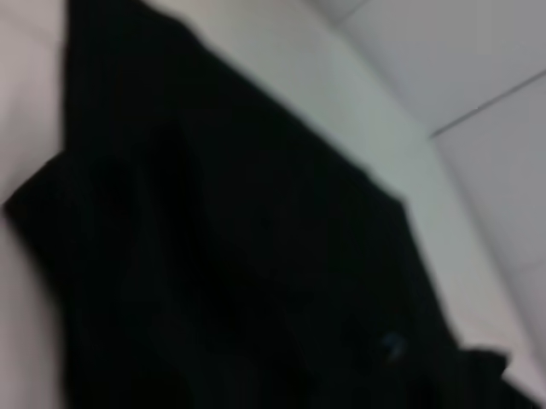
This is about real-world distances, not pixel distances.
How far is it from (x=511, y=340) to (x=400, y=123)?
0.425 m

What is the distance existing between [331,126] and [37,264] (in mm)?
476

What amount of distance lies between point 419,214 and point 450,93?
1.404 ft

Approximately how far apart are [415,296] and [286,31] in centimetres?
38.5

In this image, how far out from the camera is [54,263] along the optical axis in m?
0.230

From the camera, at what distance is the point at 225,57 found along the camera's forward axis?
0.488 m

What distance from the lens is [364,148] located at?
2.345 ft

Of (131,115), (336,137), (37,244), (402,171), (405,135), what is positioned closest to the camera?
(37,244)

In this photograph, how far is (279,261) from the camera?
0.369 m

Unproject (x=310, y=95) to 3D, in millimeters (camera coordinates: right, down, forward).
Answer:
(53, -138, 641)

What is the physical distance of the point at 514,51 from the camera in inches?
39.87

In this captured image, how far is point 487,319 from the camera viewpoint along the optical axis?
763 mm

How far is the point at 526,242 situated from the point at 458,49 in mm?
385

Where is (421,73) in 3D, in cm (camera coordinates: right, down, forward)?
(30.5, -26.5, 103.7)

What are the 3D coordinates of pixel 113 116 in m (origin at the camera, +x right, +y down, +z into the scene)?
(-0.092, -0.054, 0.312)

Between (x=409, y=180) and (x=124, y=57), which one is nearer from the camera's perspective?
(x=124, y=57)

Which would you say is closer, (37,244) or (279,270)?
(37,244)

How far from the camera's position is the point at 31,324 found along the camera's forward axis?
20.8 centimetres

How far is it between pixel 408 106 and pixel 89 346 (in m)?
0.987

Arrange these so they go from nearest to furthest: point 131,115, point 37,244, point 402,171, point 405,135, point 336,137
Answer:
point 37,244
point 131,115
point 336,137
point 402,171
point 405,135

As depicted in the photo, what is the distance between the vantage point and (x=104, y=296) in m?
0.236

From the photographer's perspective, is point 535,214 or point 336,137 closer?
point 336,137

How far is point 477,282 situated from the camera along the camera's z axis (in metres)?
0.827
